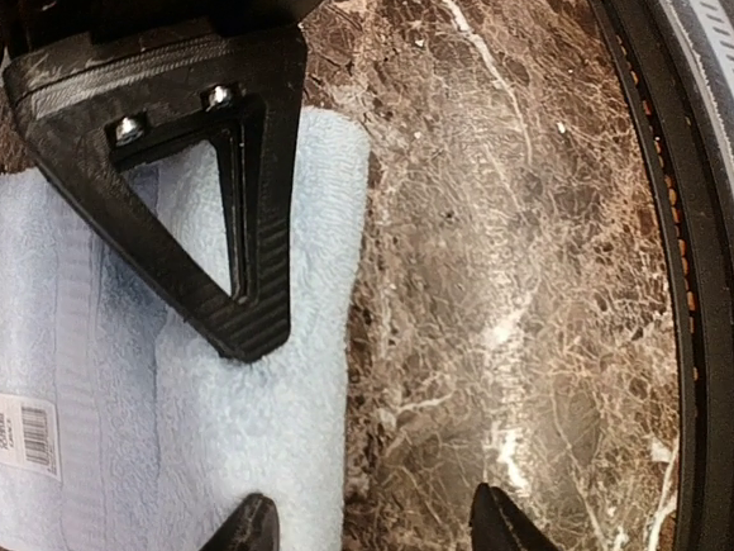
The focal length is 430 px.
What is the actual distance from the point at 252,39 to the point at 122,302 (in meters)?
0.097

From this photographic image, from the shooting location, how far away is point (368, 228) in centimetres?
15.5

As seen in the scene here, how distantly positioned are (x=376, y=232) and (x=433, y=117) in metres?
0.053

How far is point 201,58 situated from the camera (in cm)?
7.5

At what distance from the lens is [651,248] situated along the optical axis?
0.519ft

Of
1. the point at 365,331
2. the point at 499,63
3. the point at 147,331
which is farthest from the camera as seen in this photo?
the point at 499,63

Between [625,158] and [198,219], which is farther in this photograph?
[625,158]

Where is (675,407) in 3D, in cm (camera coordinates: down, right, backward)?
(5.6, 13.2, -14.7)

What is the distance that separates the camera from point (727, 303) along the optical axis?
0.155 m

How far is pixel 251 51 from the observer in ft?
0.267

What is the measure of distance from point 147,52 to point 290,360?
3.07 inches

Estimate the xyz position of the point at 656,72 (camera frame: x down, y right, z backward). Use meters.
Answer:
(-0.105, 0.150, -0.174)

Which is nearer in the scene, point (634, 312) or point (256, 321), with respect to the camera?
point (256, 321)

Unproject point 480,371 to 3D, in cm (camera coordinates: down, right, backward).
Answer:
(3.4, 4.0, -14.8)

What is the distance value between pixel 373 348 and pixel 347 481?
0.159 feet

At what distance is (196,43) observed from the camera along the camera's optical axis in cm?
7.3

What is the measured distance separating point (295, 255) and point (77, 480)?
11.6 cm

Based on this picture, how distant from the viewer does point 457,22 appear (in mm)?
172

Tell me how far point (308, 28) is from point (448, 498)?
0.651 ft

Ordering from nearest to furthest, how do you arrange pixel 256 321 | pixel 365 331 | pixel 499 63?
pixel 256 321 → pixel 365 331 → pixel 499 63

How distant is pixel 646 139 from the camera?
0.167m

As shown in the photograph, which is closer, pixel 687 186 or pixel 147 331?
pixel 147 331

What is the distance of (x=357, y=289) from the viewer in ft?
0.496
